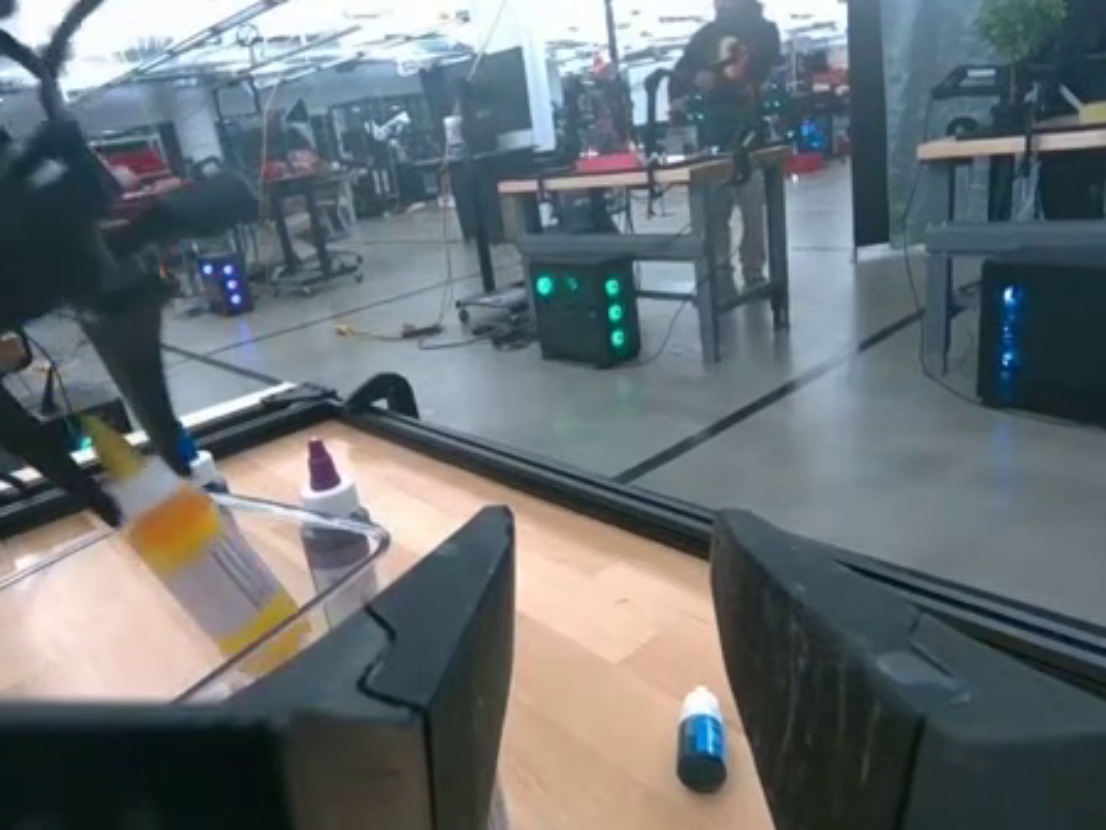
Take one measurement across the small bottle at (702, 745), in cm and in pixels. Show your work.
Physical size ≈ 4.2 cm
Edges: (702, 688), (702, 791)
Size in the image = 791 − 688 = 103 px
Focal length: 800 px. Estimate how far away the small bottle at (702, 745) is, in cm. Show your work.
Depth = focal length × physical size / size in the image = 800 × 4.2 / 103 = 32.6 cm
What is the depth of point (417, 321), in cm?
485.0
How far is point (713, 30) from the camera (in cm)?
332.2
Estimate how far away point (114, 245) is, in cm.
28.8
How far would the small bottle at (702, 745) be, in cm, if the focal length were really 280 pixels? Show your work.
Depth = focal length × physical size / size in the image = 280 × 4.2 / 103 = 11.4 cm
